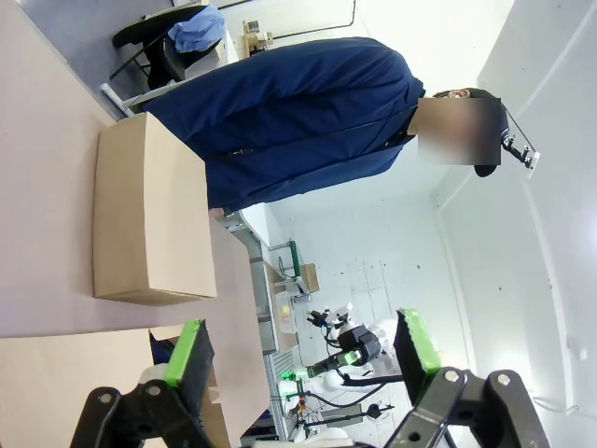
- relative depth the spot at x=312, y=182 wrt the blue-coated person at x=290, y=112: 0.15 meters.
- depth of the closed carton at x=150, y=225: 0.37 meters.
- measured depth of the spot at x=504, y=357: 2.45 meters.
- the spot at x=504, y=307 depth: 2.46 meters.
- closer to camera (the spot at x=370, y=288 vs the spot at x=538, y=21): The spot at x=538, y=21.
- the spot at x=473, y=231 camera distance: 2.94 meters.
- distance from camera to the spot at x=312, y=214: 3.87 meters.
